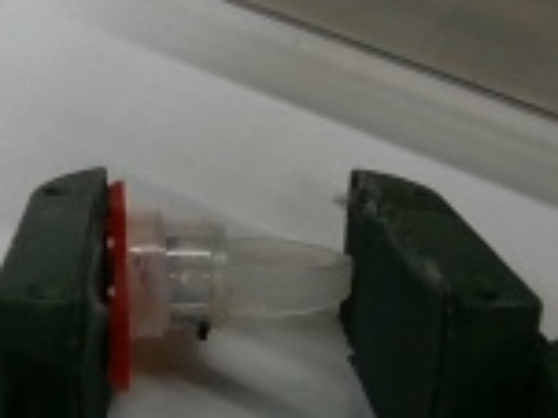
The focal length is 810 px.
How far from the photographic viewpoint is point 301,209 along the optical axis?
4.86 inches

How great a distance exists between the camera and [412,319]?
71 millimetres

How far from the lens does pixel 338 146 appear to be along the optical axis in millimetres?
130

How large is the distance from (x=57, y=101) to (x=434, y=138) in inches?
2.42

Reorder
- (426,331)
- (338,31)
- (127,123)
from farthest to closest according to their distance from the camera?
(127,123), (338,31), (426,331)

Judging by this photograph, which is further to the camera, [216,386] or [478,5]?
[216,386]

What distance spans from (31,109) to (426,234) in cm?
7.8

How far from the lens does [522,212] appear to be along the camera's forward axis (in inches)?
5.00

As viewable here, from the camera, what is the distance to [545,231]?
0.412 ft

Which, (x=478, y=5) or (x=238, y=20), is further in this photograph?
(x=238, y=20)

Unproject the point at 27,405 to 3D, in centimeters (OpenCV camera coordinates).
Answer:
(-2.0, 1.5, 6.1)

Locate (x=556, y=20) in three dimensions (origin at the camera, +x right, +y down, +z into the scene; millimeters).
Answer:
(27, -18, 82)

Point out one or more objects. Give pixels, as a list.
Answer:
- small clear tube (230, 279)

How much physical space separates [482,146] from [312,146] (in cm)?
2.7

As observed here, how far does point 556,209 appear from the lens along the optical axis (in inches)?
5.03

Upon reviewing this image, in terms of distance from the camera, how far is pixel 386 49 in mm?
97

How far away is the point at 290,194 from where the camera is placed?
0.125 meters
